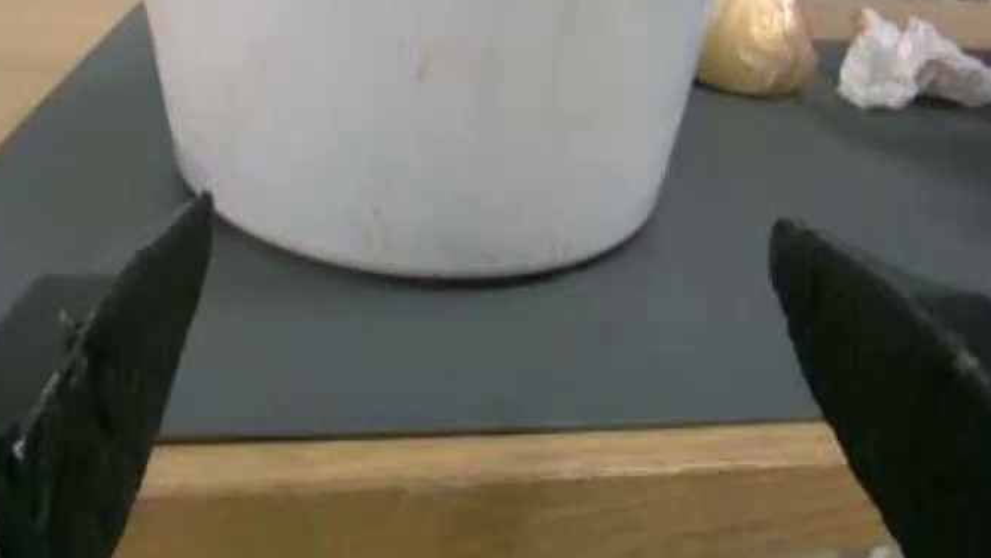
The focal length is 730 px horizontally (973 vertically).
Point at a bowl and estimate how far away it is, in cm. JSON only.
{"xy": [420, 30], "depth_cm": 19.0}
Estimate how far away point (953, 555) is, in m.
0.086
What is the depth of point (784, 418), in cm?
18.8
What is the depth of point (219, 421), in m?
0.169
